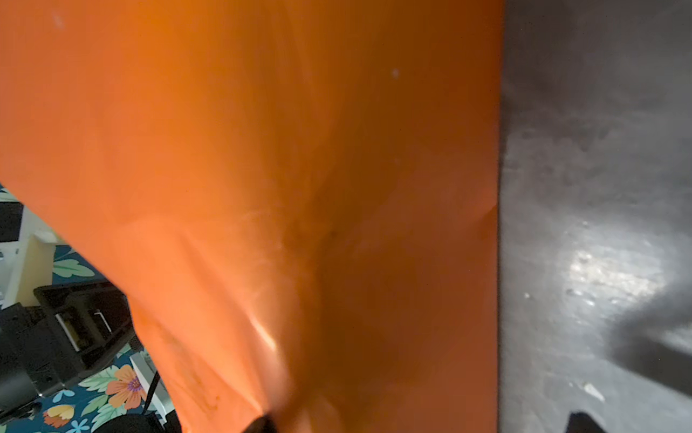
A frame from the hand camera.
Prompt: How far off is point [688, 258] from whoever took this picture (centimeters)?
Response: 6.7

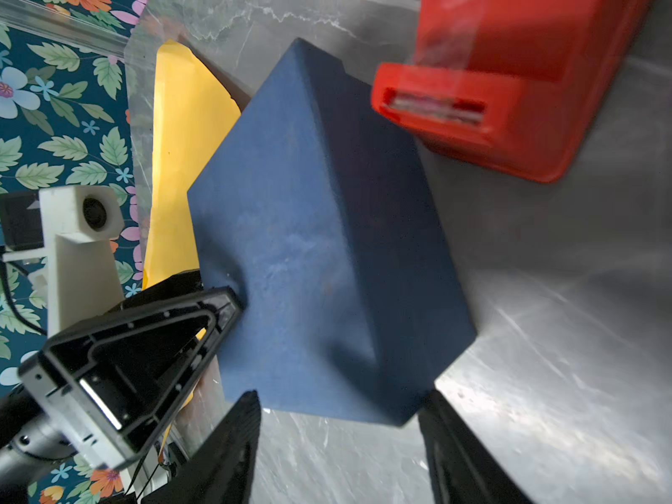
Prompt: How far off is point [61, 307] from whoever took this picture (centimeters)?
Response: 15.4

